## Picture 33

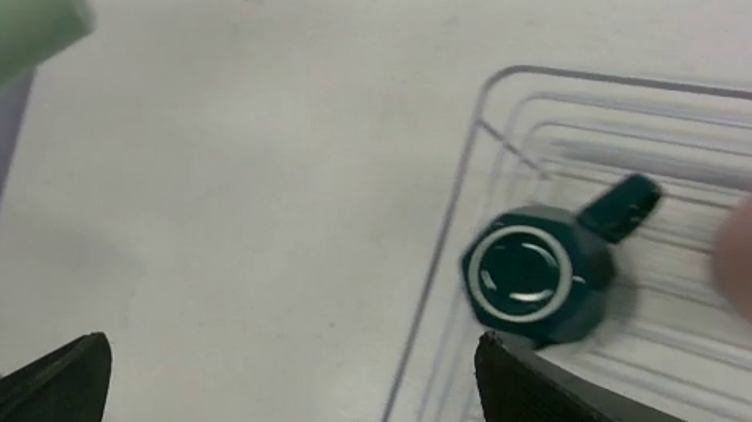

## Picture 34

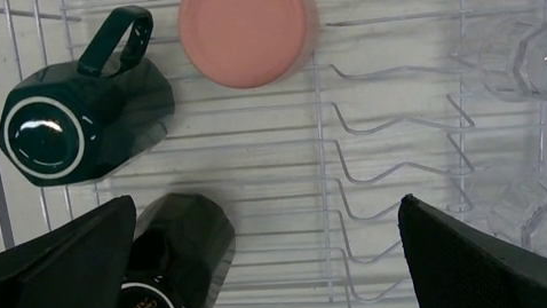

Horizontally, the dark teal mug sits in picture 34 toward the left.
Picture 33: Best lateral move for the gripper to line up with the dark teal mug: right.
